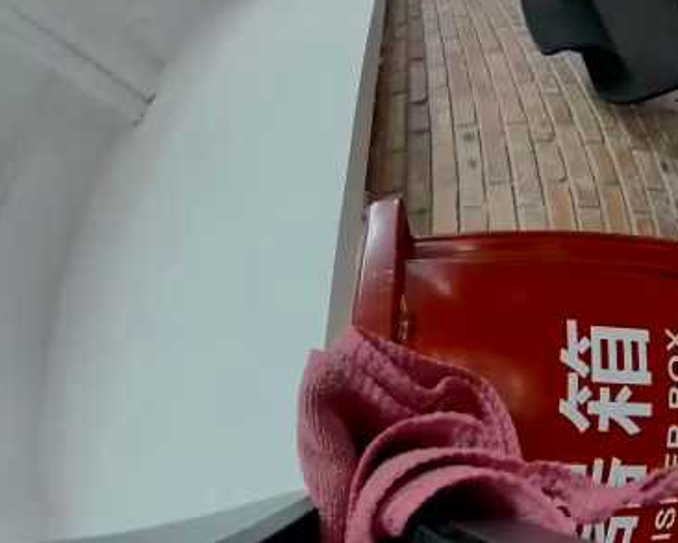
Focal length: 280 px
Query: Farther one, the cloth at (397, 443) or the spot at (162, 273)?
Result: The spot at (162, 273)
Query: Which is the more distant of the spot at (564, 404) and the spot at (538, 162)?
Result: The spot at (538, 162)
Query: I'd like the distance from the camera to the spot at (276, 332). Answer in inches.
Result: 18.0 in
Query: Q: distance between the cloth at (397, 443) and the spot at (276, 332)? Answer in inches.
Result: 15.7 in
